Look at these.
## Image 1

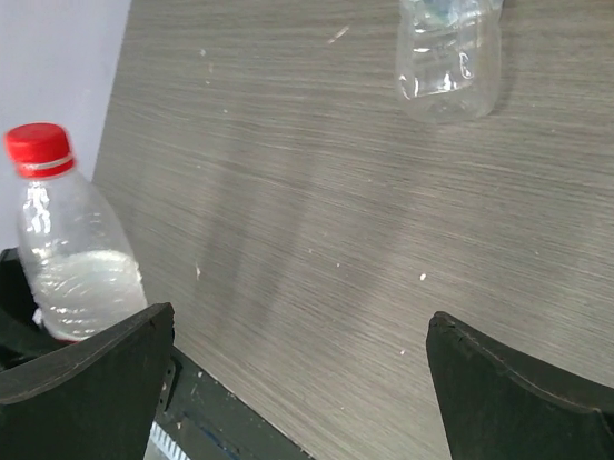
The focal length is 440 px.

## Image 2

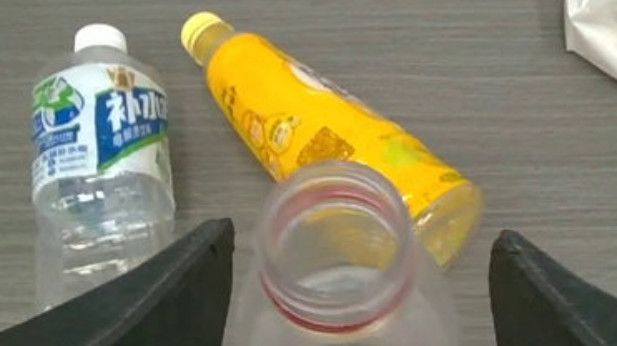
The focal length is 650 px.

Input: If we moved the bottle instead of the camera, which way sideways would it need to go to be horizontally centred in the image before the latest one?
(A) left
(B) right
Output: B
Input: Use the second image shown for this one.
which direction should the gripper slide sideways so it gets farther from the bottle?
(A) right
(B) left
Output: A
